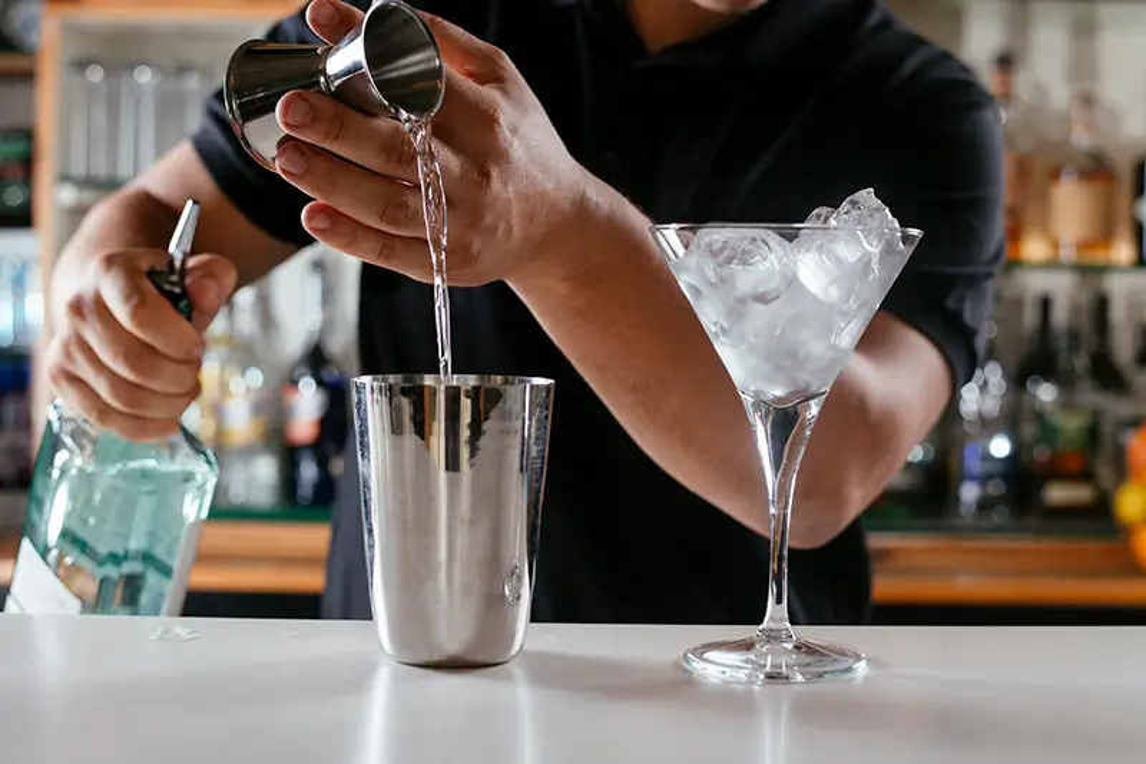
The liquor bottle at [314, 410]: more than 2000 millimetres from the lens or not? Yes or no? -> Yes.
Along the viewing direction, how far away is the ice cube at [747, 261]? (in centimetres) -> ~88.7 centimetres.
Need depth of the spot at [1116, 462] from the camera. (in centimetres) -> ~258.5 centimetres.
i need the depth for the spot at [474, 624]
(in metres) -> ~0.913 metres.
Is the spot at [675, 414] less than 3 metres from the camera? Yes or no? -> Yes.
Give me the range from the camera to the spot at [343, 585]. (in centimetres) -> ~153.2 centimetres.
